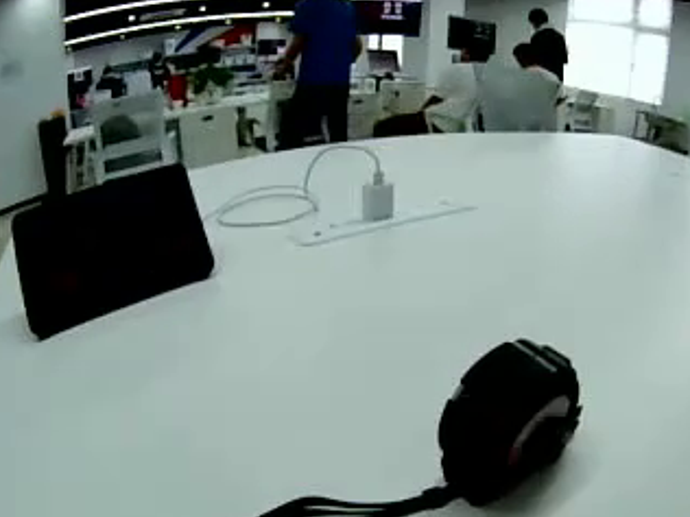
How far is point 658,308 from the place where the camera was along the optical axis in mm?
423

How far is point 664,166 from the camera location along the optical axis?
4.058ft

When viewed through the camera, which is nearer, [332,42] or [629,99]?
[332,42]

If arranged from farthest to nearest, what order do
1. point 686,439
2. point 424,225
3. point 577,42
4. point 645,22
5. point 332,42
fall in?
point 577,42 → point 645,22 → point 332,42 → point 424,225 → point 686,439

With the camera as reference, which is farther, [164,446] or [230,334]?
[230,334]

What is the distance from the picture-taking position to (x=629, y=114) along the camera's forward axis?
5.040m

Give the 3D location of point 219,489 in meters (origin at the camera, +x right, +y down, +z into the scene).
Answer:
(-0.084, 0.138, 0.258)

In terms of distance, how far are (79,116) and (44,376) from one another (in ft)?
18.930

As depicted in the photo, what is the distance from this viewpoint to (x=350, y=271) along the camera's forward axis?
523 mm

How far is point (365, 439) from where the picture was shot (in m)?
0.291

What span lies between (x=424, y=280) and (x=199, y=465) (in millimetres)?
307

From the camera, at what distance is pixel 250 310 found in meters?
0.453

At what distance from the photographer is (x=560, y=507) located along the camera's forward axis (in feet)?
0.734

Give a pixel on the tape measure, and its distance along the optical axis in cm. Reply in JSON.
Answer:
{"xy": [509, 417], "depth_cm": 20.8}

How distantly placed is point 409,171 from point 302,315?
0.584 meters

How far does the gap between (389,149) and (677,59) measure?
18.022 ft

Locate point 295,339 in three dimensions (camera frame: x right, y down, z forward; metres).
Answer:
(-0.044, 0.069, 0.404)

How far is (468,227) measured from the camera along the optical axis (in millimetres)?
642
